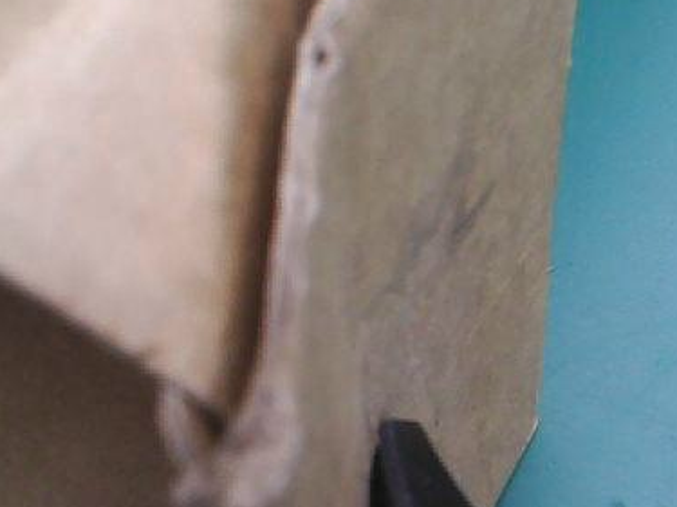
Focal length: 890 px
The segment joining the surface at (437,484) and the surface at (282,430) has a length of 0.030 m.
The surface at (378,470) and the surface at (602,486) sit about 0.141 m from each other.
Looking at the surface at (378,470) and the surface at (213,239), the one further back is the surface at (378,470).
